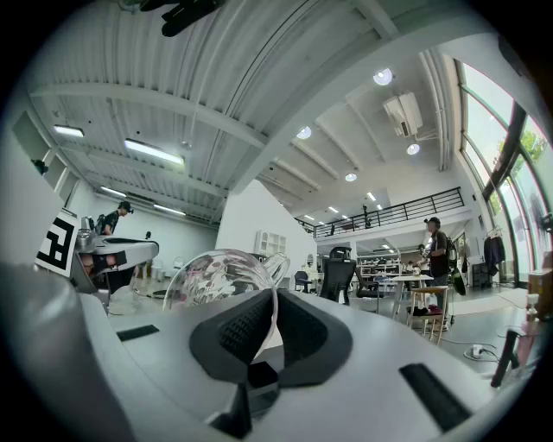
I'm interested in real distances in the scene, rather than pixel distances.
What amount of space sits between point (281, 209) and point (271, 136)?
3244mm

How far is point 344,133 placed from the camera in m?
4.382

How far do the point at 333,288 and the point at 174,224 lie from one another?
5303 mm

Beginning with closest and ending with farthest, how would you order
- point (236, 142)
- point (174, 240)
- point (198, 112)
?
point (198, 112) < point (236, 142) < point (174, 240)

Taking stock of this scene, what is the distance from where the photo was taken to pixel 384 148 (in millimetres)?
4328

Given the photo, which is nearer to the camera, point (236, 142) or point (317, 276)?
point (236, 142)

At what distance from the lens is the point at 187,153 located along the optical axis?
1.882m

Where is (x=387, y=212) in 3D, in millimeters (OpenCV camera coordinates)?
(5088, -549, 4962)

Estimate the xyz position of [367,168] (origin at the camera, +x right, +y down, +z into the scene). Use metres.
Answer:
(4.729, -2.932, 5.727)

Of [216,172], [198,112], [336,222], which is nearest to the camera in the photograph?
[198,112]

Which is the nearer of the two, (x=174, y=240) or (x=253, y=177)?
(x=253, y=177)

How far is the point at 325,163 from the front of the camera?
20.263 ft

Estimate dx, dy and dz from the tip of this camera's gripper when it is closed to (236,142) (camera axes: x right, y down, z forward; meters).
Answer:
(-0.628, -1.323, 1.673)

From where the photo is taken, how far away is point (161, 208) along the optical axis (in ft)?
12.220

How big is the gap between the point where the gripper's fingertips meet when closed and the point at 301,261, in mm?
4882

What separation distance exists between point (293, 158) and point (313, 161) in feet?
3.396

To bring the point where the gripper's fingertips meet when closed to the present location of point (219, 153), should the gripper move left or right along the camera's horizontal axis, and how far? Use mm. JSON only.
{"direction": "left", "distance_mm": 998}

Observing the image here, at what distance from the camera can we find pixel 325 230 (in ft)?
25.834

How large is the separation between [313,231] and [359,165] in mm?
4664

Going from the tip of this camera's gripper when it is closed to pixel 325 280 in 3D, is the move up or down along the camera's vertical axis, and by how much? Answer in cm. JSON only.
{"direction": "down", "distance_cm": 57.4}

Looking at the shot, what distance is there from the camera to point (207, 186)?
2.834 m

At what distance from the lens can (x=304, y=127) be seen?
124.5 centimetres

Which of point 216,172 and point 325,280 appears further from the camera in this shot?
point 216,172

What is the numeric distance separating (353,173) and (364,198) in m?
1.957

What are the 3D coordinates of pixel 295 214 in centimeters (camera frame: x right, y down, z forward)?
(128.3, -72.8, 933.4)

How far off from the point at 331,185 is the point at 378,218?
11.132ft

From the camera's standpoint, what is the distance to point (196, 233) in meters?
4.571
